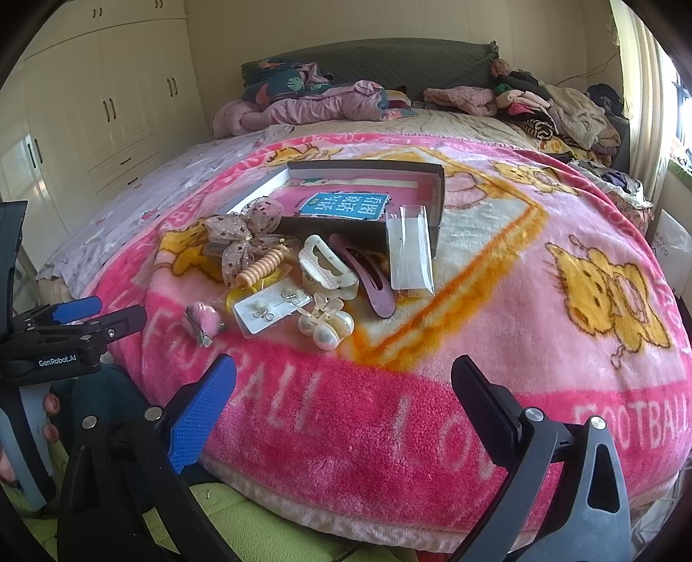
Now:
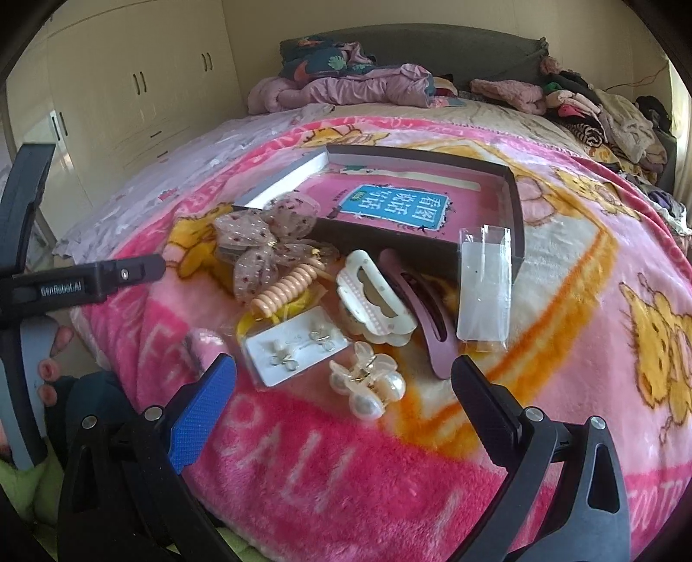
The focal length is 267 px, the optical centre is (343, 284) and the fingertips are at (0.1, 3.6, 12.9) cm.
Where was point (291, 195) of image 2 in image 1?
[261, 200]
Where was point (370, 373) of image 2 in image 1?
[325, 311]
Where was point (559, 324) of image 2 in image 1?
[480, 274]
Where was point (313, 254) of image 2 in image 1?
[281, 242]
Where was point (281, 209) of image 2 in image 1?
[255, 211]
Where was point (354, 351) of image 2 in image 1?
[314, 303]
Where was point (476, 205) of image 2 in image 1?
[413, 199]
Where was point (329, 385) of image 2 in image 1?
[298, 329]
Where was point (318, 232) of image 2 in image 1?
[283, 228]
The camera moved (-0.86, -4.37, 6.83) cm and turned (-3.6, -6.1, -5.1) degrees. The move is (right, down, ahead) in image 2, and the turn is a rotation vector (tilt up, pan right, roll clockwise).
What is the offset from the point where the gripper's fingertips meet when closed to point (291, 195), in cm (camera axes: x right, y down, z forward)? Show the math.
Same point in image 1: (261, 200)
Lens distortion: too large to triangulate
Depth by eye ≈ 21.0 cm
Right of the camera ≈ -4.3 cm
Down from the camera ≈ -7.4 cm
From the fingertips = (right, down, depth) − fingertips = (-4.3, -7.4, 21.0) − (0.1, 3.6, 12.9) = (-4.4, -11.0, 8.1) cm
Between the fingers? no
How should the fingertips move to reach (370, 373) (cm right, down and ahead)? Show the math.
Same point in image 1: (325, 311)
Lens distortion: small
Without the rotation = (325, 311) rotated by (3.6, 6.1, 5.1) degrees = (352, 294)
Parallax in y = 294 − 373 = -79 px
Pixels from centre = 294 − 284 = 10 px
Depth = (focal length × move down − pixels from centre × move ahead) / parallax = (267 × (-4.37) − 10 × 6.83) / (-79) = (-1166.79 − 68.3) / (-79) = -1235.09 / (-79) = 15.6 cm
Right of the camera ≈ 1.7 cm
Down from the camera ≈ 5.5 cm
From the fingertips = (right, down, depth) − fingertips = (1.7, 5.5, 15.6) − (0.1, 3.6, 12.9) = (1.6, 1.9, 2.7) cm
Between the fingers? no
